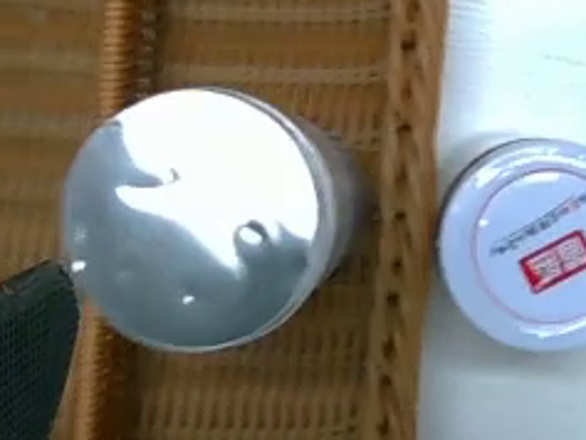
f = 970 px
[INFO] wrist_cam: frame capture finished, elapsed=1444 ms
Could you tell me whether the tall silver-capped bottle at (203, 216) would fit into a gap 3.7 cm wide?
Nope.
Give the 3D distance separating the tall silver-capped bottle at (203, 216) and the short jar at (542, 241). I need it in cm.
10.5
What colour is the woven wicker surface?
The woven wicker is brown.
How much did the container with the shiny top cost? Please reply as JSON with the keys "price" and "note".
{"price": null, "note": "The photo can't show what the container cost."}
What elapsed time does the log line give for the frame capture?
The log line gives an elapsed time of 1444 ms.
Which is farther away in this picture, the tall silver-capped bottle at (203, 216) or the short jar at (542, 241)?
short jar
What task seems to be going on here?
Possibly picking up or placing a container
